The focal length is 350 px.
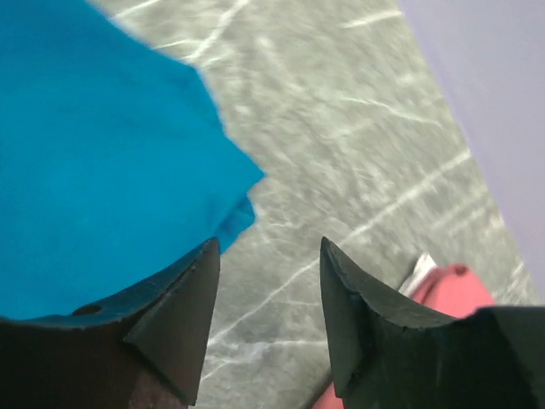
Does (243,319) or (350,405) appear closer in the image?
(350,405)

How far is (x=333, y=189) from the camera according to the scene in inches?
10.49

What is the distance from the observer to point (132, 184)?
0.642ft

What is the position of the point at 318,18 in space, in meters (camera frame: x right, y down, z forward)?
(0.034, -0.135, 0.253)

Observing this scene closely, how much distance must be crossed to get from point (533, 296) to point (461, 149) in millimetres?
222

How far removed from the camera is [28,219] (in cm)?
17.7

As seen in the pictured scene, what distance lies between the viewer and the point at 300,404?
0.865ft

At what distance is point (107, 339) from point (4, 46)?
0.18 m

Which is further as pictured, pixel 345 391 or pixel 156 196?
pixel 156 196

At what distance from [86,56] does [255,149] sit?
0.354 ft

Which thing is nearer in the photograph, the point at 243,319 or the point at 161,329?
the point at 161,329

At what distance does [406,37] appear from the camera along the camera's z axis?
292 mm

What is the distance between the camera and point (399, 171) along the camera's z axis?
0.973 feet

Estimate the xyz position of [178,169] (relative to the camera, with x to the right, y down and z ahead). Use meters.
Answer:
(-0.055, -0.021, 0.207)

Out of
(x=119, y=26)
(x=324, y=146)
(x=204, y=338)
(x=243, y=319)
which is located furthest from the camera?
(x=324, y=146)

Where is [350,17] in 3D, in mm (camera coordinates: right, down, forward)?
(60, -143, 265)

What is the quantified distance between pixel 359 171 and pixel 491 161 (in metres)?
0.16

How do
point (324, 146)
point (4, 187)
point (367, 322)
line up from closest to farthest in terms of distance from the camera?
point (367, 322)
point (4, 187)
point (324, 146)

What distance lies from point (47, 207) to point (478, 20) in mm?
308

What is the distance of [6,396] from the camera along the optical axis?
42mm

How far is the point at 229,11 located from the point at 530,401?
24.4 centimetres

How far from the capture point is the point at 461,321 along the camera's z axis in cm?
3.9

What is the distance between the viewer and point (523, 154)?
303 mm
